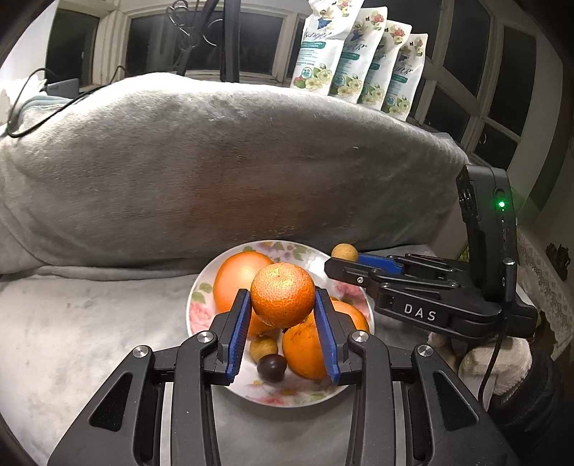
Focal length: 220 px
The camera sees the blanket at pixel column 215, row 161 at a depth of 0.162 meters.
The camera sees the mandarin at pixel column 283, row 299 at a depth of 0.104 meters.
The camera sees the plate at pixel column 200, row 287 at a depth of 0.199 meters.
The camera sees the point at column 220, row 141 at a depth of 0.154 meters.
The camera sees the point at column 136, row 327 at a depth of 0.173 meters.
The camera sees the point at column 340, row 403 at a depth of 0.158 meters.
